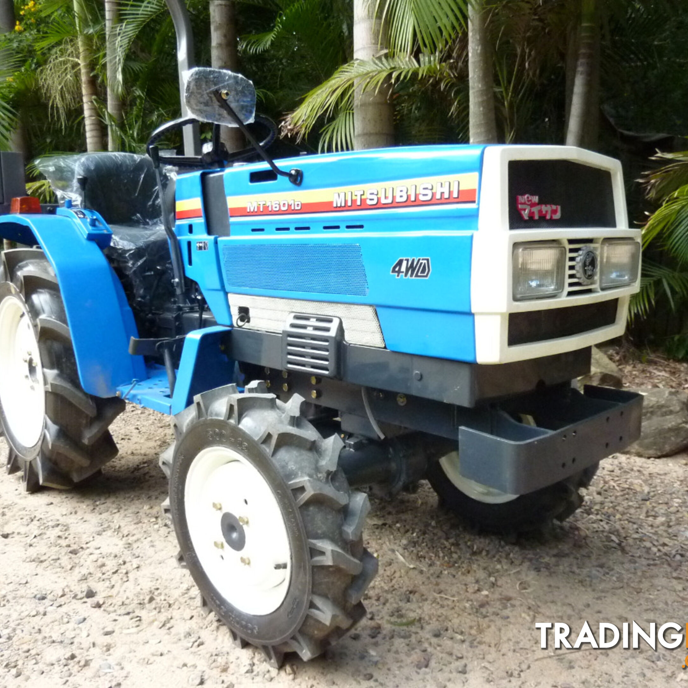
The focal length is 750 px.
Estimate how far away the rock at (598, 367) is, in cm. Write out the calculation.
Opposite edges: (578, 382), (622, 382)
Real size ≈ 29.7 cm
Apparent size = 622 − 578 = 44 px
Distance from the camera = focal length × real size / apparent size = 750 × 29.7 / 44 = 506.2 cm
